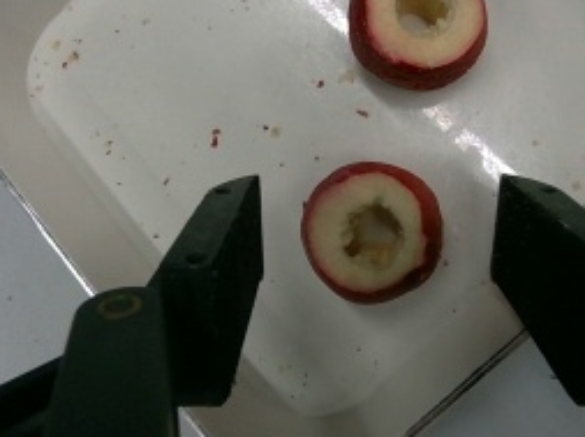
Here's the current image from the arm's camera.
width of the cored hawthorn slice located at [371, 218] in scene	2.9 cm
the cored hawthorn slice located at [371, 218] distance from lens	10.7 cm
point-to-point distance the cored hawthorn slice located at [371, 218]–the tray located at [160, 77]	7.1 cm
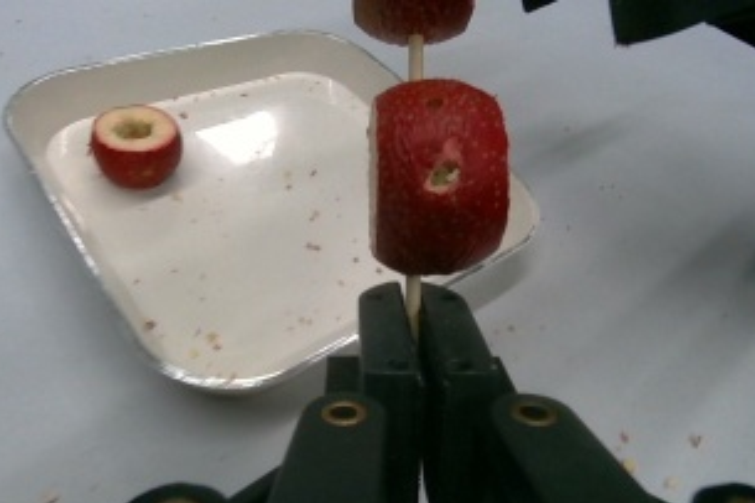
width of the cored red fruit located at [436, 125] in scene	1.8 cm
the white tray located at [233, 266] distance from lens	17.4 cm
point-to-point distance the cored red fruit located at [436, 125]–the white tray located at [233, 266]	11.8 cm
